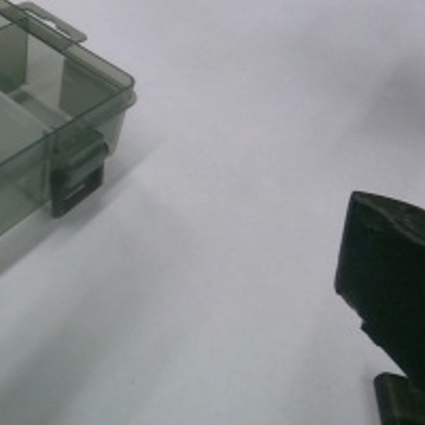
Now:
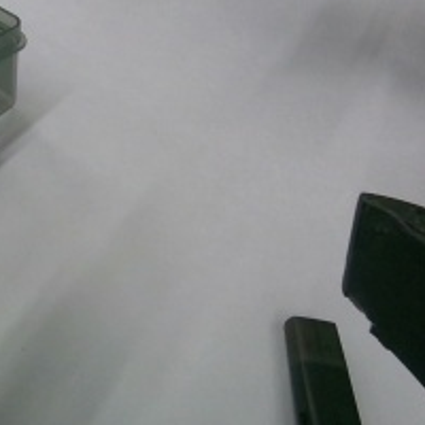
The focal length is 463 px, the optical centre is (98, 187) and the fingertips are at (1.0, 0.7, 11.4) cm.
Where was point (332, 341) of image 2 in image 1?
out of view
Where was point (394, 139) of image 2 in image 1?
out of view
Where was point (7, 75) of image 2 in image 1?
[115, 127]
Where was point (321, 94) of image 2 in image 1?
[396, 157]
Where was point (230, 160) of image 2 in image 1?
[312, 215]
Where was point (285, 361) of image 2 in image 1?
[377, 416]
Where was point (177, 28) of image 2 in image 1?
[256, 86]
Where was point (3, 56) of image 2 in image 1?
[117, 111]
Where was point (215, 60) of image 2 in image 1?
[293, 119]
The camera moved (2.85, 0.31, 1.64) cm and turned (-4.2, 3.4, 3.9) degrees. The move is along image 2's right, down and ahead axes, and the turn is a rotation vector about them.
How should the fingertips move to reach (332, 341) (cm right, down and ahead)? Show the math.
Same point in image 1: out of view, so can't triangulate
Estimated depth ≈ 14.6 cm
Right of the camera = (x − centre x) × depth ÷ focal length = (332 − 98) × 14.6 ÷ 463 = 7.4 cm
Down from the camera = (y − centre y) × depth ÷ focal length = (341 − 187) × 14.6 ÷ 463 = 4.9 cm
From the fingertips = (right, down, depth) − fingertips = (7.4, 4.9, 14.6) − (1.0, 0.7, 11.4) = (6.4, 4.2, 3.2) cm
Between the fingers? no
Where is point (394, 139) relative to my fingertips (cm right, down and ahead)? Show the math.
Same point in image 1: out of view, so can't triangulate
Estimated depth ≈ 23.2 cm
Right of the camera ≈ 15.0 cm
Down from the camera ≈ -2.4 cm
From the fingertips = (right, down, depth) − fingertips = (15.0, -2.4, 23.2) − (1.0, 0.7, 11.4) = (14.0, -3.1, 11.8) cm
Between the fingers? no
